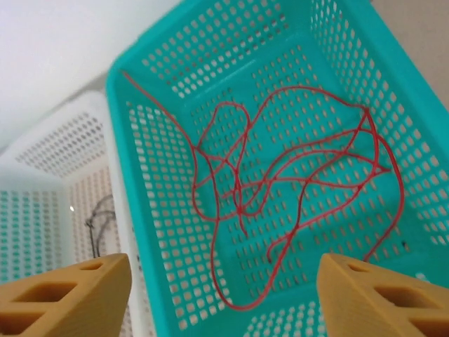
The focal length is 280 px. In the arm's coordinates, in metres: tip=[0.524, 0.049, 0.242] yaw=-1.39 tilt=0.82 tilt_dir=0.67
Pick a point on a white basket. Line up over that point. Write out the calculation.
White basket: at (61, 166)
Spot straight below the gripper: (322, 245)
Gap right in the image ≈ -0.391 m
Gap up in the image ≈ 0.117 m
Image right, in the arm's axes = (cos(yaw), sin(yaw)) = (cos(-1.39), sin(-1.39)) = (0.180, -0.984)
Image up, in the arm's axes = (-sin(yaw), cos(yaw)) = (0.984, 0.180)
Move = gap right * image right + gap up * image up = -0.391 * (0.180, -0.984) + 0.117 * (0.984, 0.180) = (0.045, 0.406) m
Goal = tip + move = (0.524, 0.049) + (0.045, 0.406) = (0.569, 0.455) m
Distance to move = sqrt(0.045^2 + 0.406^2) = 0.408 m
Lined up before moving (within 0.02 m)? 0.408 >= 0.02, so no
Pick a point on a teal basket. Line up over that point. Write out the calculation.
Teal basket: at (211, 53)
Spot straight below the gripper: (322, 245)
Gap right in the image ≈ -0.104 m
Gap up in the image ≈ 0.227 m
Image right, in the arm's axes = (cos(yaw), sin(yaw)) = (cos(-1.39), sin(-1.39)) = (0.180, -0.984)
Image up, in the arm's axes = (-sin(yaw), cos(yaw)) = (0.984, 0.180)
Move = gap right * image right + gap up * image up = -0.104 * (0.180, -0.984) + 0.227 * (0.984, 0.180) = (0.205, 0.143) m
Goal = tip + move = (0.524, 0.049) + (0.205, 0.143) = (0.729, 0.192) m
Distance to move = sqrt(0.205^2 + 0.143^2) = 0.250 m
Lined up before moving (within 0.02 m)? 0.250 >= 0.02, so no
